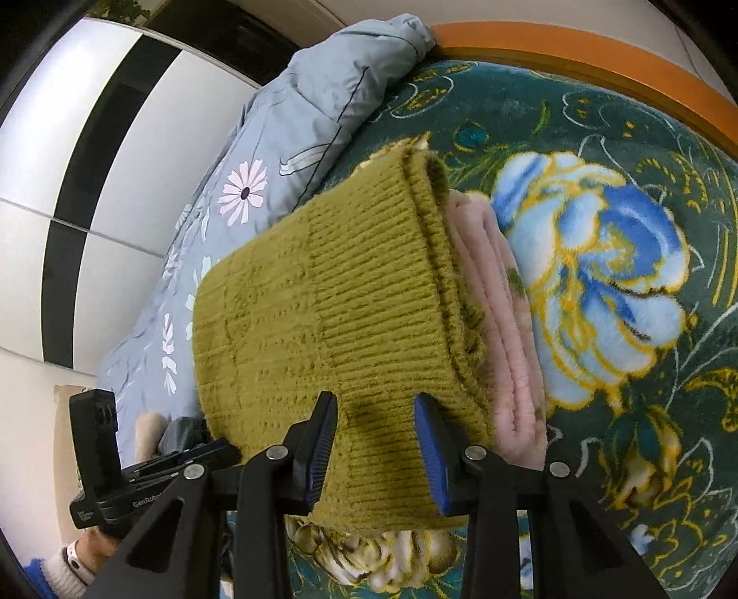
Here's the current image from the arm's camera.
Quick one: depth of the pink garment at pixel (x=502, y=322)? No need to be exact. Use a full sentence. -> The pink garment at pixel (x=502, y=322) sits 5 inches from the camera.
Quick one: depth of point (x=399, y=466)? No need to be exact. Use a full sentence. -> Point (x=399, y=466) sits 5 inches from the camera.
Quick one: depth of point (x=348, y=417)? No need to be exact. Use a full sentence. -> Point (x=348, y=417) sits 5 inches from the camera.
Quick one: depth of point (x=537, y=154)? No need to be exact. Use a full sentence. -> Point (x=537, y=154) sits 7 inches from the camera.
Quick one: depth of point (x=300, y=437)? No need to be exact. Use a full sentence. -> Point (x=300, y=437) sits 3 inches from the camera.
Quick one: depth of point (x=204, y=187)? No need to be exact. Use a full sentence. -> Point (x=204, y=187) sits 37 inches from the camera.
